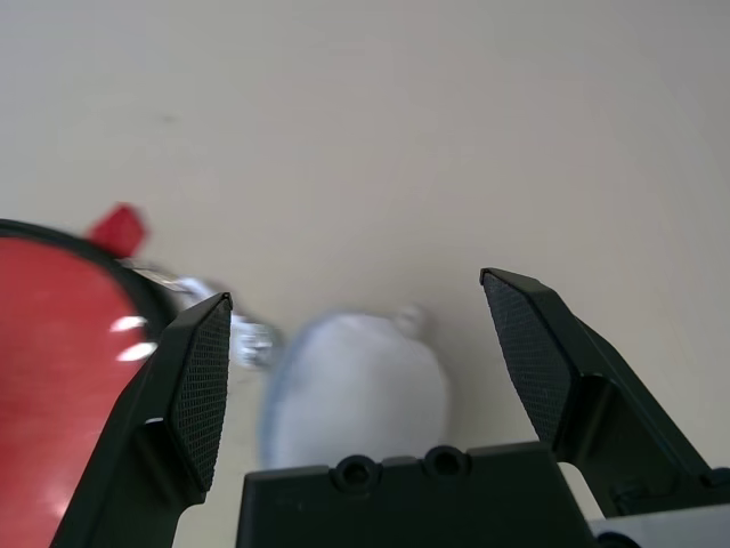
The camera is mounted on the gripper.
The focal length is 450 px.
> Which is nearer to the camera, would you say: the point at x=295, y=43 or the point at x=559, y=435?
point at x=559, y=435
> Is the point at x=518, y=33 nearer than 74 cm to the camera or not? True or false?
true
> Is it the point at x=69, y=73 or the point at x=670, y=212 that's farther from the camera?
point at x=670, y=212
